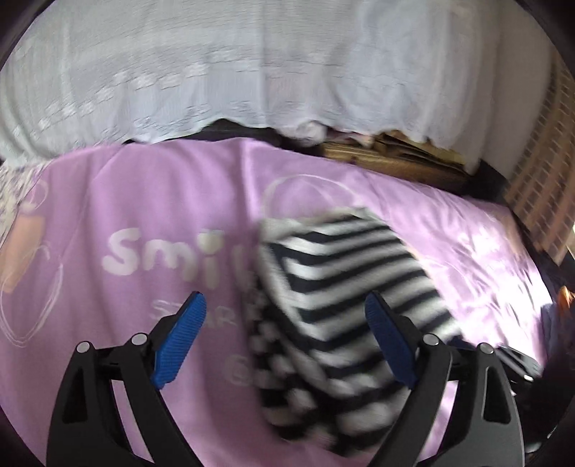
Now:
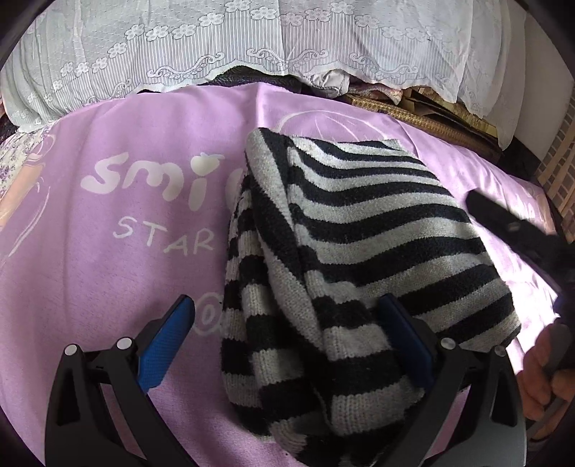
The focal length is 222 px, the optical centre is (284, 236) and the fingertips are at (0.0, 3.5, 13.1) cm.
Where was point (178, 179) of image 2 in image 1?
[191, 259]
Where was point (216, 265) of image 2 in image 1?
[240, 337]
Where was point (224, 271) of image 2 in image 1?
[249, 343]
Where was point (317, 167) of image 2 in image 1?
[307, 259]
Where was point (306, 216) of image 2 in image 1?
[304, 309]
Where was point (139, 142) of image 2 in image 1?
[146, 217]
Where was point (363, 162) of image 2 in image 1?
[341, 242]
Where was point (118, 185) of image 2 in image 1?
[139, 266]
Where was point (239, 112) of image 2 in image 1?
[229, 180]
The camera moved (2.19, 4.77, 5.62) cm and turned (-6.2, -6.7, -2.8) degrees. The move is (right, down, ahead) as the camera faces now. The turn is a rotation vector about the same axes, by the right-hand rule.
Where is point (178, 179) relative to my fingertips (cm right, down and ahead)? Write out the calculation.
In image 1: (191, 259)
Lens distortion: too large to triangulate
Depth by eye ≈ 17.8 cm
Right of the camera ≈ -9.6 cm
Down from the camera ≈ -5.1 cm
From the fingertips = (right, down, depth) - fingertips = (-9.6, -5.1, 17.8) - (0.0, 3.5, 13.1) = (-9.6, -8.6, 4.7) cm
Between the fingers? no
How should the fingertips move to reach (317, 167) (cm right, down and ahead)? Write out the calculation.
In image 1: (307, 259)
Lens distortion: small
Without the rotation = (307, 259) rotated by (6.2, 6.7, 2.8) degrees = (333, 237)
Disparity in y = 237 - 167 = 70 px
Pixels from centre = 237 - 236 = 1 px
Depth = (focal length · move down - pixels from centre · move ahead) / disparity = (222 · 4.77 - 1 · 5.62) / 70 = (1058.94 - 5.62) / 70 = 1053.32 / 70 = 15.0 cm
Right of the camera ≈ 2.3 cm
Down from the camera ≈ -4.9 cm
From the fingertips = (right, down, depth) - fingertips = (2.3, -4.9, 15.0) - (0.0, 3.5, 13.1) = (2.3, -8.4, 1.9) cm
Between the fingers? no
